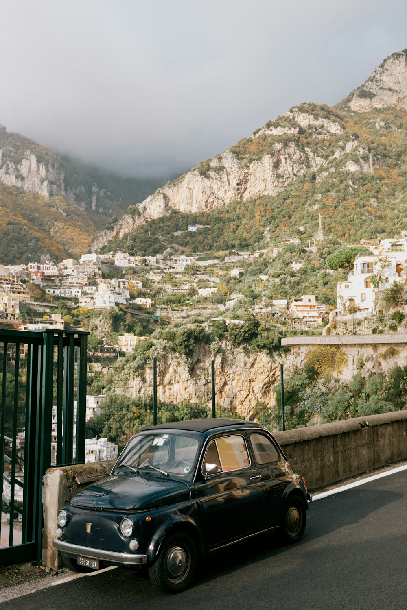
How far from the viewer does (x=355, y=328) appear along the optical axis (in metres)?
45.0

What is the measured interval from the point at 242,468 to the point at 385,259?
191 ft

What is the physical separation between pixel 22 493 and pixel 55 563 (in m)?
0.73

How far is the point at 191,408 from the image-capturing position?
23031 mm

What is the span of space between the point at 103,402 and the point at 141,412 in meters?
1.42

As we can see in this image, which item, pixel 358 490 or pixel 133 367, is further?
pixel 133 367

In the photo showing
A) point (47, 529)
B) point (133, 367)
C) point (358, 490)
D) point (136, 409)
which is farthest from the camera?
point (133, 367)

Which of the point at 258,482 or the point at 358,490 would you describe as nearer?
the point at 258,482

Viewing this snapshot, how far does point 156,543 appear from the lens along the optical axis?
4211mm

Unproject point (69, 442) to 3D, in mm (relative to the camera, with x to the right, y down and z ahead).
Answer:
(-1384, 1422, 5559)

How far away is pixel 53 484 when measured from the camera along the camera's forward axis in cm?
514

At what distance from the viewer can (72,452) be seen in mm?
5586

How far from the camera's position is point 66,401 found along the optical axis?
559cm

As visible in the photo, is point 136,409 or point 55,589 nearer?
point 55,589

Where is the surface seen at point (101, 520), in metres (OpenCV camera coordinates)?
(-0.83, 1.75, 4.36)

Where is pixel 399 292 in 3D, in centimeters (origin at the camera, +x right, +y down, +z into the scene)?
(1339, -85, 3675)

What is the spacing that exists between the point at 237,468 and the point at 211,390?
12.1 feet

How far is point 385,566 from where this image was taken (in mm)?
4895

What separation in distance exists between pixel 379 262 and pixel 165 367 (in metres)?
29.8

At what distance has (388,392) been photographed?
25953 mm

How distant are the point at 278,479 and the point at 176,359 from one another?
63083mm

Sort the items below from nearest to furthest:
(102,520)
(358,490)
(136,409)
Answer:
(102,520), (358,490), (136,409)

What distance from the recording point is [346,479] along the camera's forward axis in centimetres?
913
